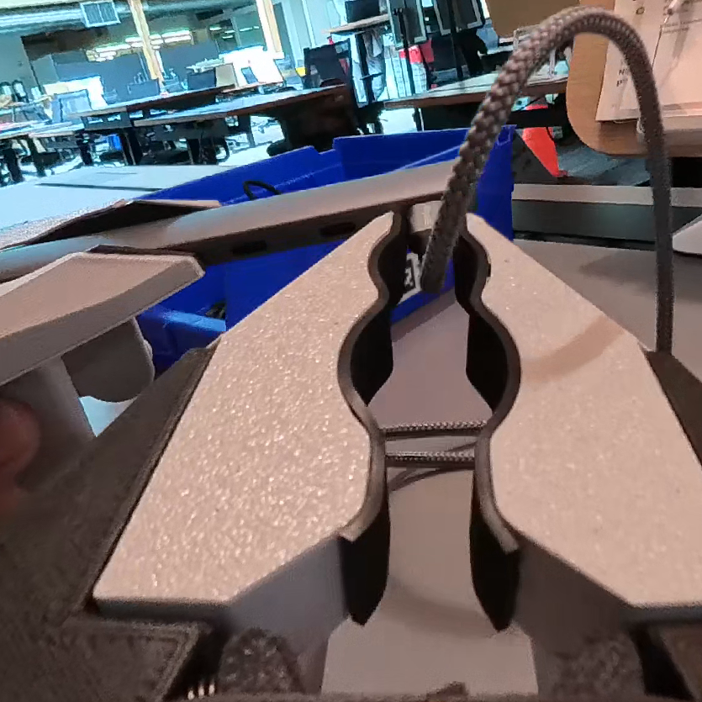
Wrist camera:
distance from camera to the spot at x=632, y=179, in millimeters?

Roughly 3235 millimeters from the viewpoint.

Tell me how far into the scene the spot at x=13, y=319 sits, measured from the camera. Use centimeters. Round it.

The spot at x=13, y=319 sits about 15 centimeters away.

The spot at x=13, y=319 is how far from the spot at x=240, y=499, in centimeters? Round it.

Somewhere around 10 centimeters.

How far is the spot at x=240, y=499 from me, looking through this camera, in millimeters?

77 millimeters.

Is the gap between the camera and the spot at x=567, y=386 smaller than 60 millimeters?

No

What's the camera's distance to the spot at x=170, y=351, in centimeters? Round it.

Approximately 42 centimeters.

